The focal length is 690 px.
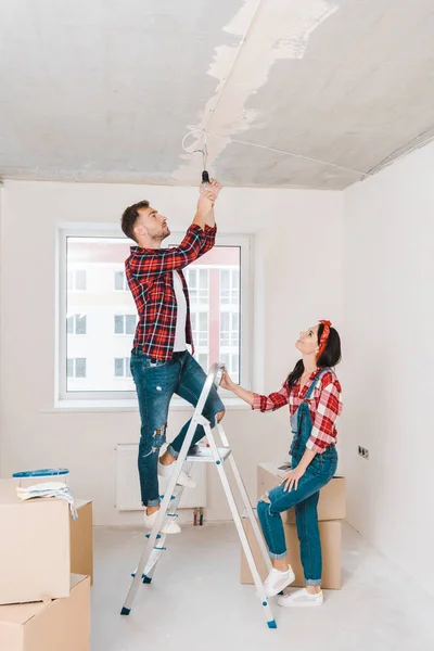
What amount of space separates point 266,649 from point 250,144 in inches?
91.5

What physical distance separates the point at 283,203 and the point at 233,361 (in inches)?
44.5

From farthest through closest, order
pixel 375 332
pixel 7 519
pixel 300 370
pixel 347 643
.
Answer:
1. pixel 375 332
2. pixel 300 370
3. pixel 347 643
4. pixel 7 519

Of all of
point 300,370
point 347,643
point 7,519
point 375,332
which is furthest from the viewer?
point 375,332

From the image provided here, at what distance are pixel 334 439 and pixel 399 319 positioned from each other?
2.75ft

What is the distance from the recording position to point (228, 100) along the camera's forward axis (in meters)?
2.78

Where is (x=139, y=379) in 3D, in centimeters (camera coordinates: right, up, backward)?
(-35, -24, -308)

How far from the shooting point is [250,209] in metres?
4.50

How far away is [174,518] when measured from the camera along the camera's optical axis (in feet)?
10.1

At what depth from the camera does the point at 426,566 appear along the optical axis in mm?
3305

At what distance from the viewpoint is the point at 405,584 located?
11.1 ft

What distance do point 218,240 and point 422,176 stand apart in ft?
5.50

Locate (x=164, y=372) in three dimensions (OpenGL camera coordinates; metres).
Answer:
(-0.23, -0.21, -3.05)

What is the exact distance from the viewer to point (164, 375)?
305 cm

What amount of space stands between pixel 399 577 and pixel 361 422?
0.97 metres

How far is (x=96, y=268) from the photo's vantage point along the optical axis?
4648mm

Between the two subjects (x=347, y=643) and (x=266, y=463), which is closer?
(x=347, y=643)

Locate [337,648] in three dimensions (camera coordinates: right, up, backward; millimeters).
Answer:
(484, -1291, -2750)

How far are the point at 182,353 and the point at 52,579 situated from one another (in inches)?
47.4

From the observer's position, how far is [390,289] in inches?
148

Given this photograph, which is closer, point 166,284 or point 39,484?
point 39,484

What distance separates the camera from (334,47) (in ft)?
7.31

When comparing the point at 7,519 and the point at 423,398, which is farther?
the point at 423,398
